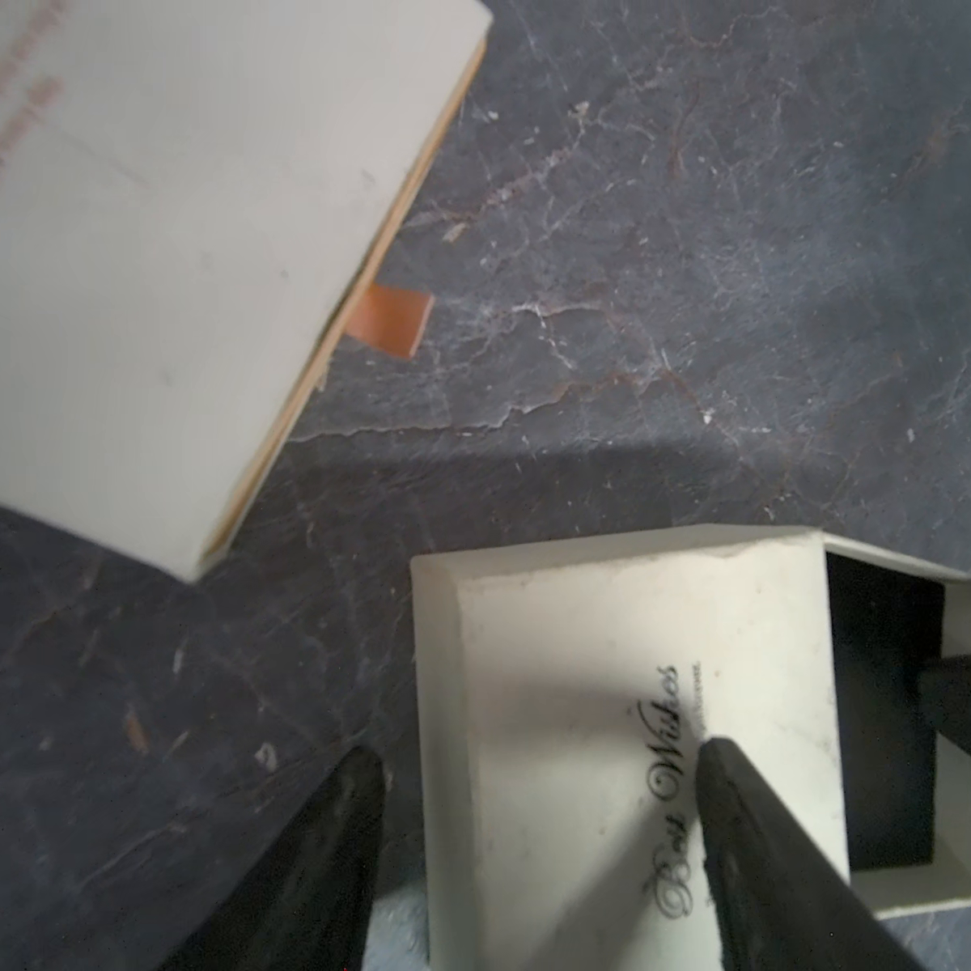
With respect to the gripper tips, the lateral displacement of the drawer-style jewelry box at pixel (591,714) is 1 cm right.
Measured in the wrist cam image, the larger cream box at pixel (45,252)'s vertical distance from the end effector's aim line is 8 cm up.
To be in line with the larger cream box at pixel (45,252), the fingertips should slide 6 cm left.
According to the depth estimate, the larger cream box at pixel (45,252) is 6 cm from the camera.
